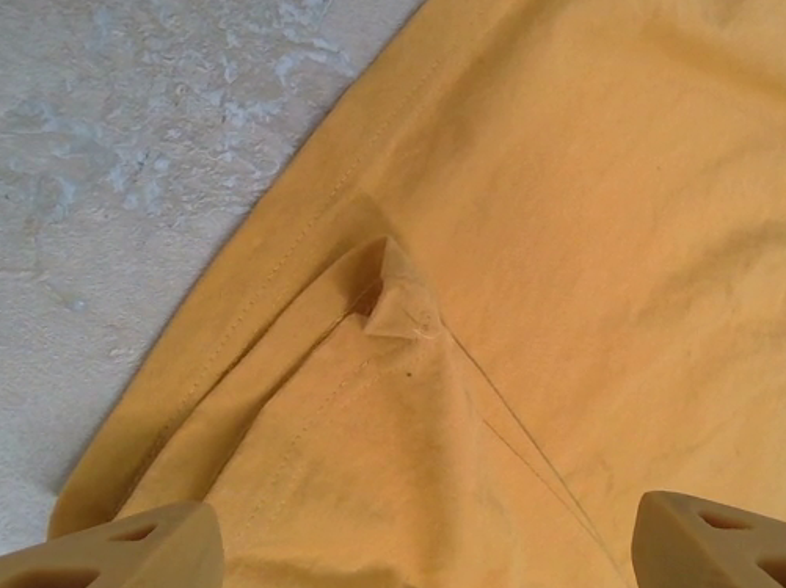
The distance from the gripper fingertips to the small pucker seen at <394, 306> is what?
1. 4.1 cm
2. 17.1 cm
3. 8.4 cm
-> 3. 8.4 cm
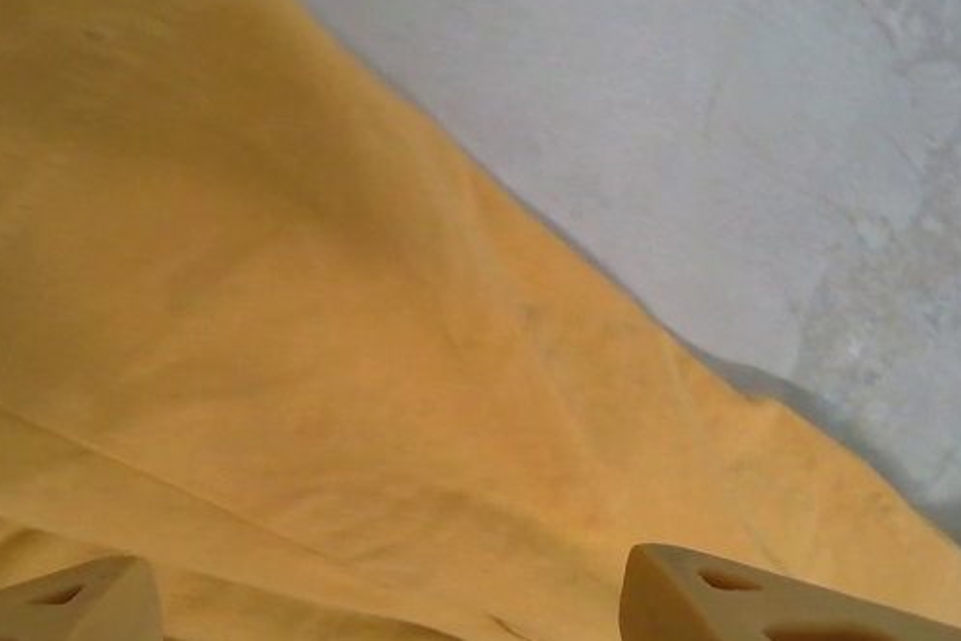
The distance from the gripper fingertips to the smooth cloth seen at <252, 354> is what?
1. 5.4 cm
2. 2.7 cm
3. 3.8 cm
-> 1. 5.4 cm
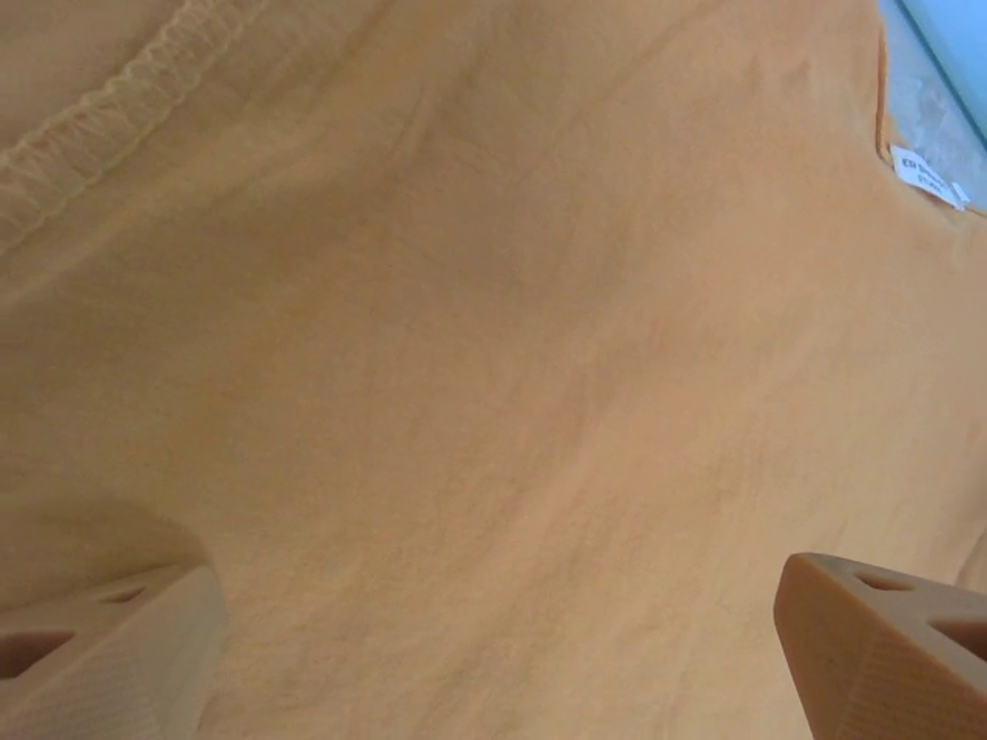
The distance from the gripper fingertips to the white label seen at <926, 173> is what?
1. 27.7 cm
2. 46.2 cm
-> 1. 27.7 cm
